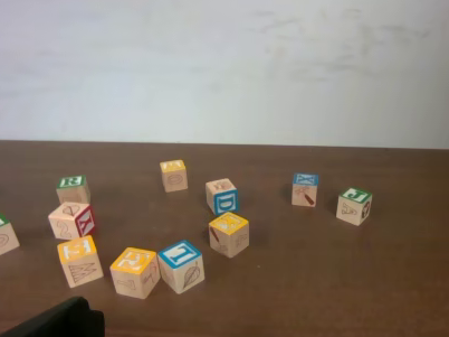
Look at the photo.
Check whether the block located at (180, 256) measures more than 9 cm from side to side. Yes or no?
no
